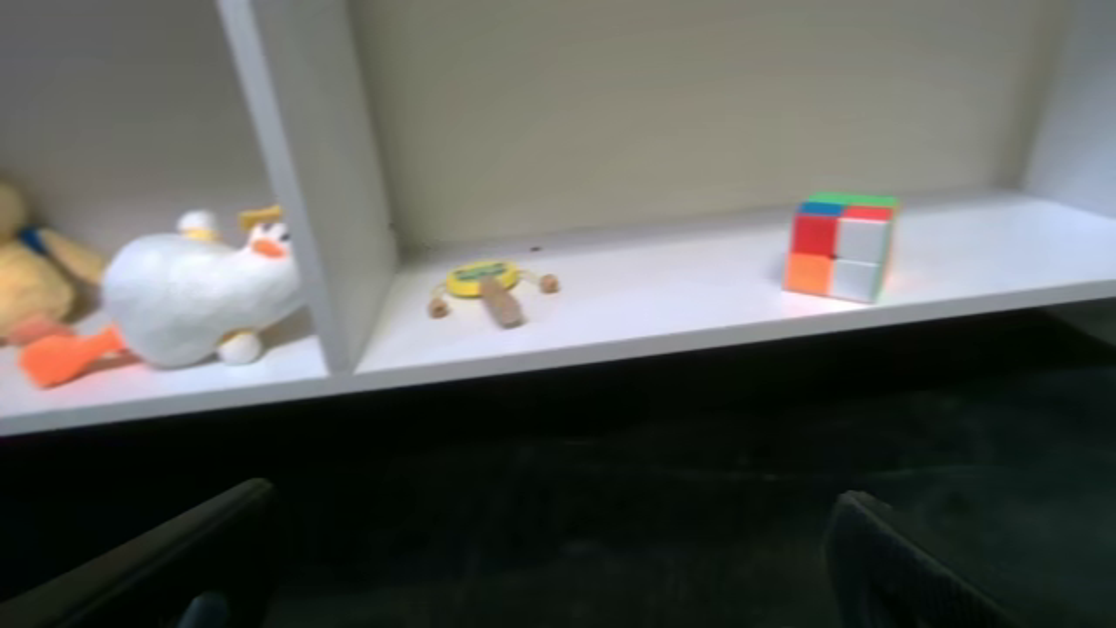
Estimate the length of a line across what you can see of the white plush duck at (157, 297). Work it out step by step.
True size ≈ 7.5 cm
Endpoints: (150, 236), (166, 367)
Apparent size = √((166 − 150)² + (367 − 236)²) = 132 px
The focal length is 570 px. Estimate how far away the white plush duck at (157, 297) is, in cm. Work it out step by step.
Distance = focal length × true size ÷ apparent size = 570 × 7.5 ÷ 132 = 32.4 cm
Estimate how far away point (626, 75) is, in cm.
43.3
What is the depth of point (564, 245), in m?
0.454
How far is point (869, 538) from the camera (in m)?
0.083
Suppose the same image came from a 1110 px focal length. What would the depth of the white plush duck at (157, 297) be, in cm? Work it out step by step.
Distance = focal length × true size ÷ apparent size = 1110 × 7.5 ÷ 132 = 63.1 cm
